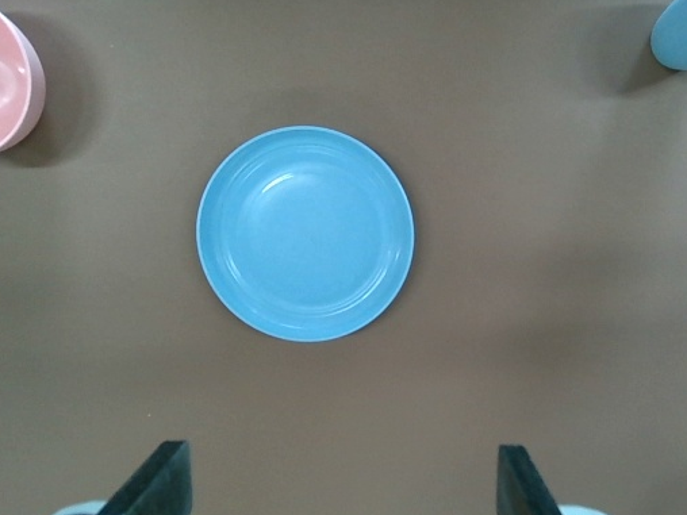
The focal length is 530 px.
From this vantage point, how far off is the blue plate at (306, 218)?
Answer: Depth: 49.7 centimetres.
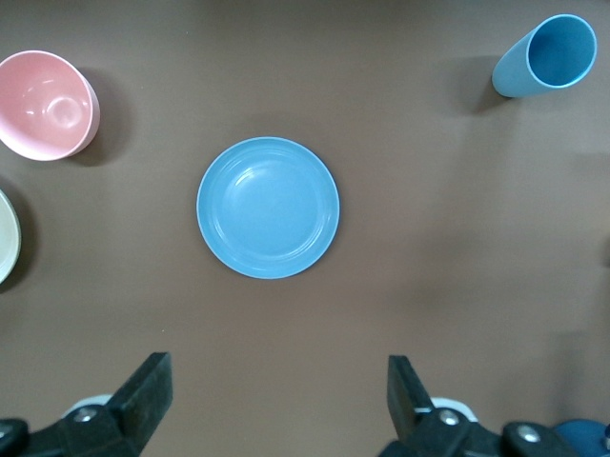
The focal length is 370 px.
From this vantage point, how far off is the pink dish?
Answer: Depth: 50.2 centimetres.
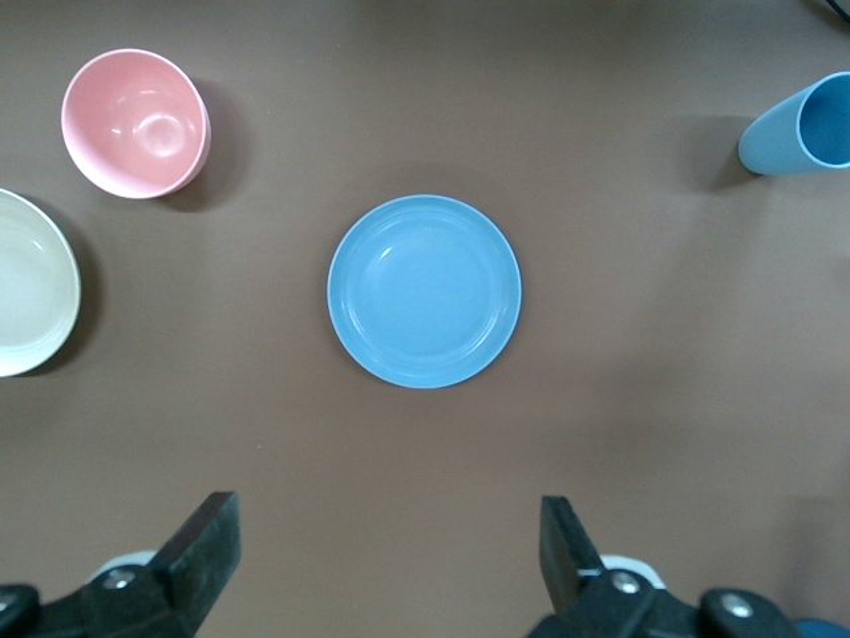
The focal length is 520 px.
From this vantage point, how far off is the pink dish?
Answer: Depth: 51.1 centimetres.
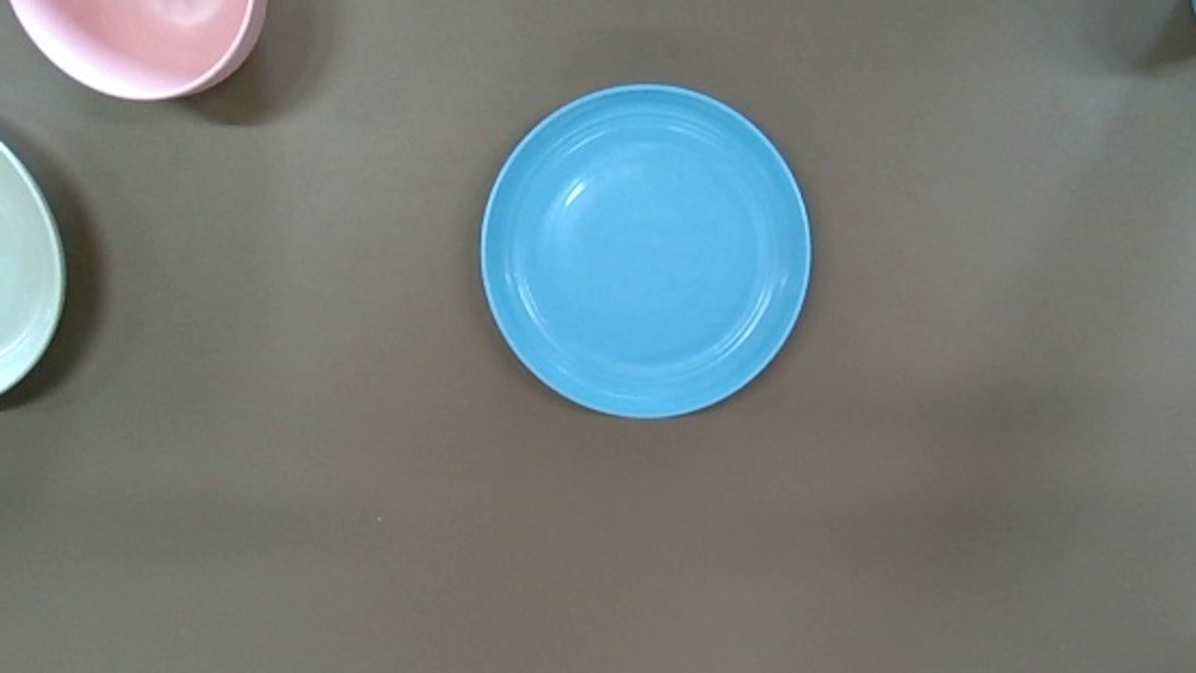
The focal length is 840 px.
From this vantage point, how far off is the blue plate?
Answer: Depth: 52.3 centimetres.
